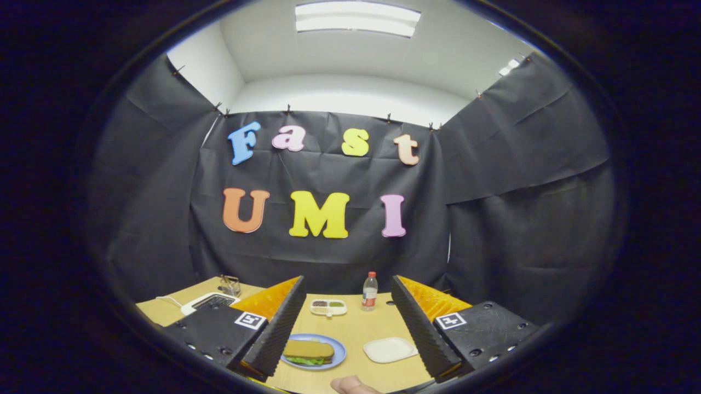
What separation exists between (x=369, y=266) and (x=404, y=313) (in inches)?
39.11

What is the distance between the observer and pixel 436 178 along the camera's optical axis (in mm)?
1159

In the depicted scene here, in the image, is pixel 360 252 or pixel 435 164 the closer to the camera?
pixel 360 252

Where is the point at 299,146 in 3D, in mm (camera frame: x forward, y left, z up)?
(1100, 380, 419)

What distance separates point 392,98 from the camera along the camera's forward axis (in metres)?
1.412

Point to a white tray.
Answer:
(389, 349)

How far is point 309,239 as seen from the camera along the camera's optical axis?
1.000 m

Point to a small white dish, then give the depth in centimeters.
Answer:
(328, 306), 65.5 centimeters

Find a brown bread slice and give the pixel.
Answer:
(308, 349)

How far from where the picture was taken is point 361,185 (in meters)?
1.128

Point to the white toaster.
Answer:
[208, 300]

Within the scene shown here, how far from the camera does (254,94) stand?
4.101ft

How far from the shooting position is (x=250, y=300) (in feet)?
0.271

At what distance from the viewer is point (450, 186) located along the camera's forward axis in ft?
3.644

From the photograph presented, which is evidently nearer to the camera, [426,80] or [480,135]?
[480,135]

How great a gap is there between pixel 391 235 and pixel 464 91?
2.257 meters

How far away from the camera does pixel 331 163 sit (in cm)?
111.6

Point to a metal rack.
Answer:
(230,285)

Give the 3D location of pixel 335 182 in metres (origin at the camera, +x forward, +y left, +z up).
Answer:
(1.095, 0.126, 0.133)

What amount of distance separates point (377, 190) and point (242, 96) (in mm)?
1810

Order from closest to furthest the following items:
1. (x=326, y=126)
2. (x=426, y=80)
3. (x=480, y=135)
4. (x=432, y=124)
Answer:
(x=480, y=135), (x=326, y=126), (x=432, y=124), (x=426, y=80)

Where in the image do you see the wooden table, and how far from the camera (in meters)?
(356, 328), 0.494 meters

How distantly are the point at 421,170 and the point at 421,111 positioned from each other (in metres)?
0.808
